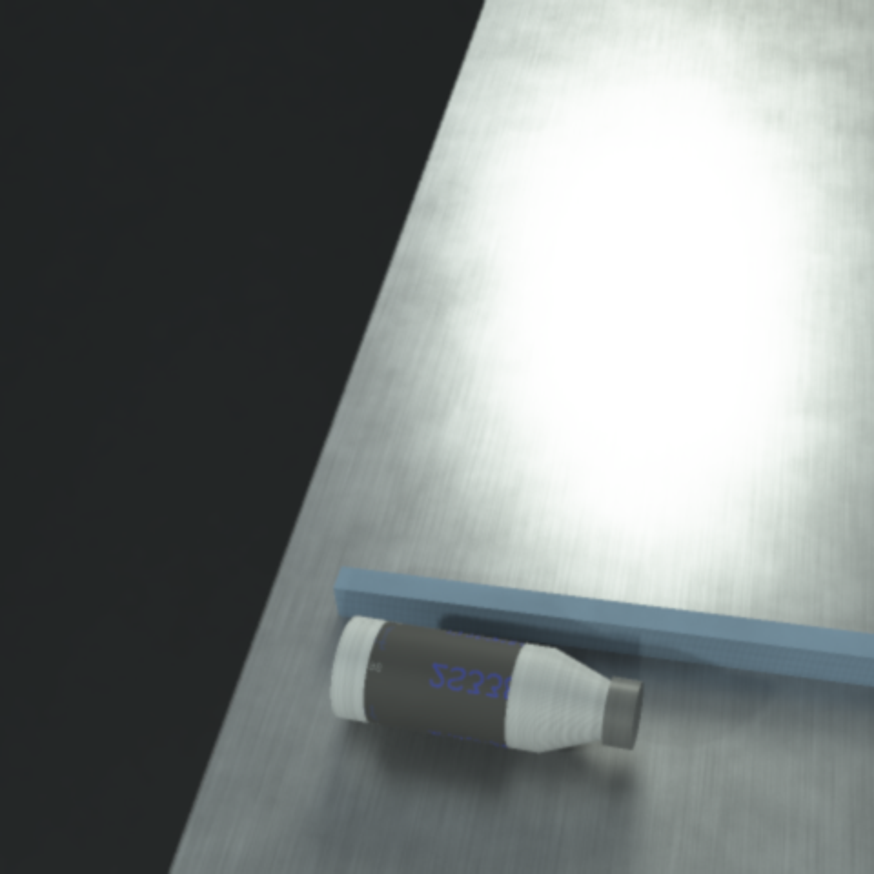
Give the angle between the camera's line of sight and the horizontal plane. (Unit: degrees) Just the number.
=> 43
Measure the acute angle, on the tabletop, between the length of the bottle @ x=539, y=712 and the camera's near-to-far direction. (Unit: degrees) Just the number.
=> 69
